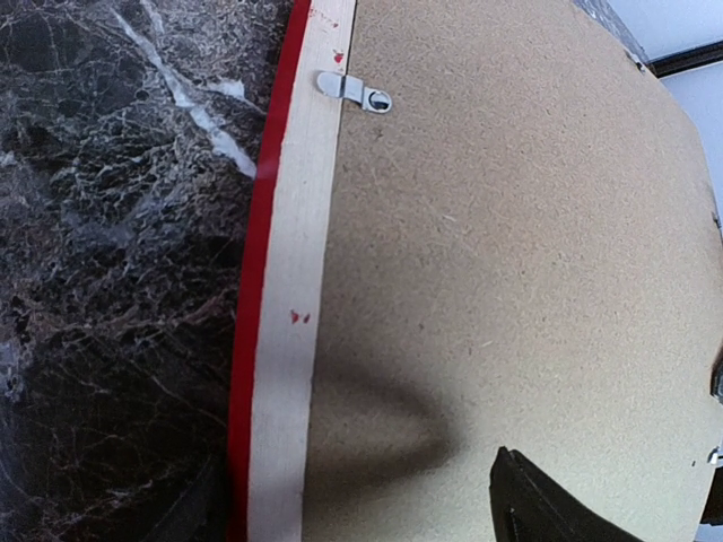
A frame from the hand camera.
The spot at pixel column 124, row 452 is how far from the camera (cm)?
8.3 centimetres

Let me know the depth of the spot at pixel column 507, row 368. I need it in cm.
12.7 centimetres

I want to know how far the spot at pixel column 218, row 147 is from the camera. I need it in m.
0.102 metres

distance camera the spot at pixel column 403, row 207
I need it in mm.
115 millimetres

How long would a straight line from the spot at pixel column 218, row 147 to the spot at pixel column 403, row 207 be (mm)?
57 millimetres

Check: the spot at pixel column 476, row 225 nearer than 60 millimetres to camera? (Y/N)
N

